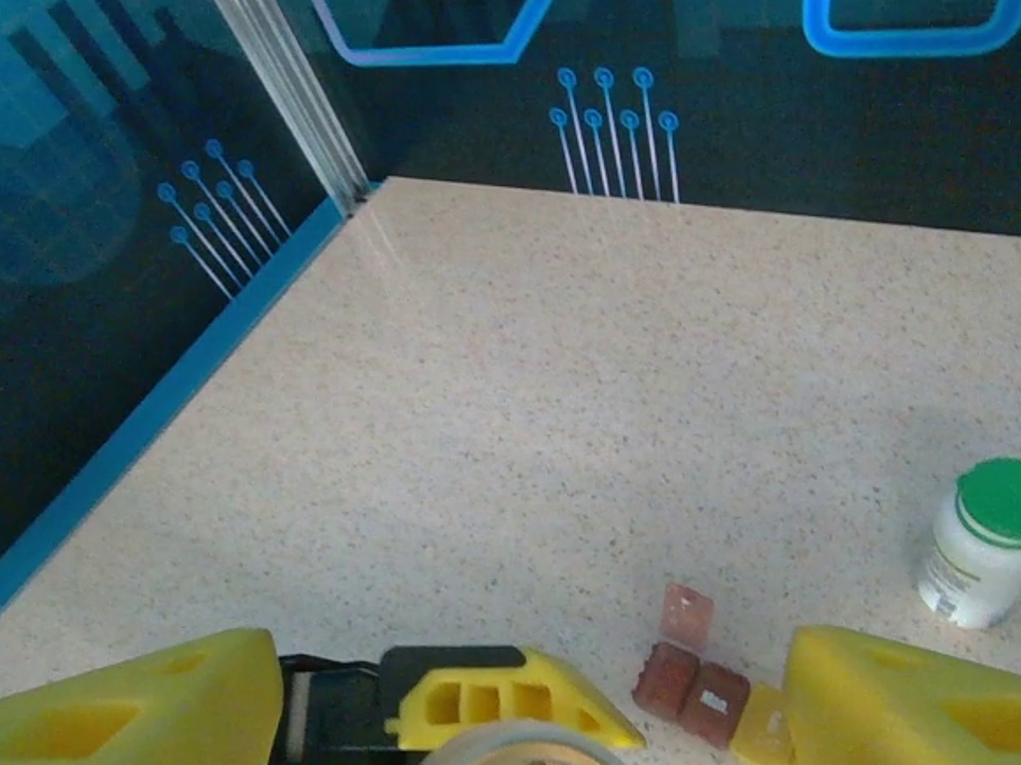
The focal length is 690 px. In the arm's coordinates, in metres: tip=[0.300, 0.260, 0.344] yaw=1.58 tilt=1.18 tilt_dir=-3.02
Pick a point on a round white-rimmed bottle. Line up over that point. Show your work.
Round white-rimmed bottle: at (997, 528)
Where the gripper would land: (575, 723)
Offset right in the picture ≈ 0.156 m
Offset up in the picture ≈ 0.123 m
Picture right, in the arm's axes = (cos(yaw), sin(yaw)) = (cos(1.58), sin(1.58)) = (-0.009, 1.000)
Picture up, in the arm's axes = (-sin(yaw), cos(yaw)) = (-1.000, -0.009)
Move = offset right · picture right + offset up · picture up = 0.156 · (-0.009, 1.000) + 0.123 · (-1.000, -0.009) = (-0.124, 0.155) m
Goal = tip + move = (0.300, 0.260) + (-0.124, 0.155) = (0.176, 0.415) m
Length of the move = √((-0.124)² + 0.155²) = 0.198 m
Lined up before moving (within 0.02 m)? 0.198 ≥ 0.02, so no
